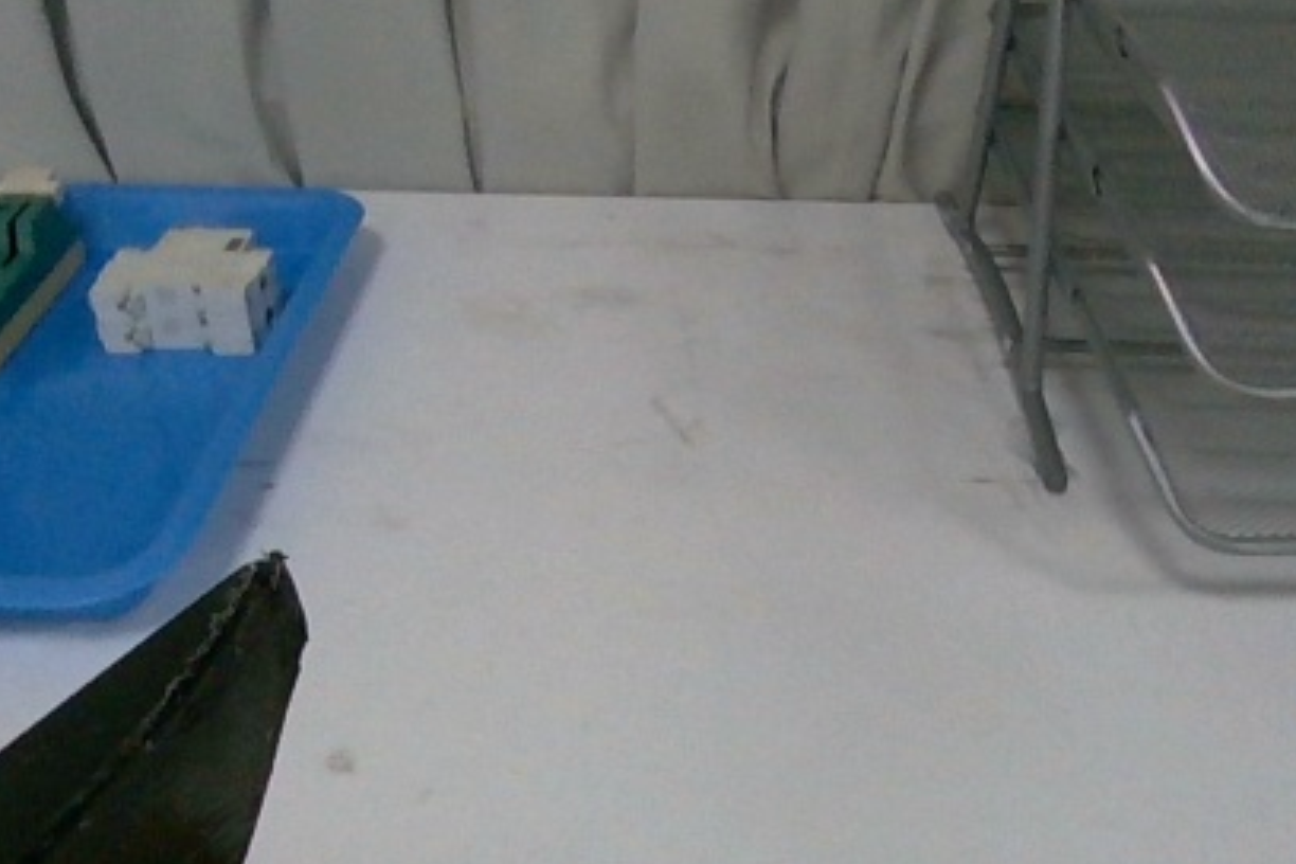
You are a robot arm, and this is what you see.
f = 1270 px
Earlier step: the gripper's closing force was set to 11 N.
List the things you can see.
I can see a blue tray, a white boxy device, part of a green object, a grey tiered rack, a white tabletop, pale hanging fabric and a dark gripper finger.

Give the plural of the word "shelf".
Shelves

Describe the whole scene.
A white, slightly scuffed tabletop has a blue tray on the left holding a white boxy device and part of a green object. A grey rack with several tiers stands on the right, and pale, creased fabric hangs behind the table. A dark, pointed gripper finger reaches in from the lower left.

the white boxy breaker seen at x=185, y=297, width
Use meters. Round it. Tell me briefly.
0.09 m

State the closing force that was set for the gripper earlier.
11 N

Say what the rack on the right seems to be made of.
Metal

